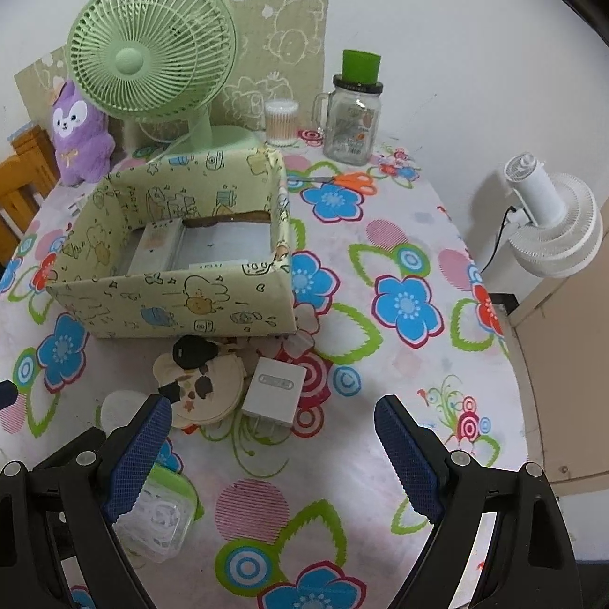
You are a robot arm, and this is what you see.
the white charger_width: 3.9 centimeters.
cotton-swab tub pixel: (282,122)
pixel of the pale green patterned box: (181,305)
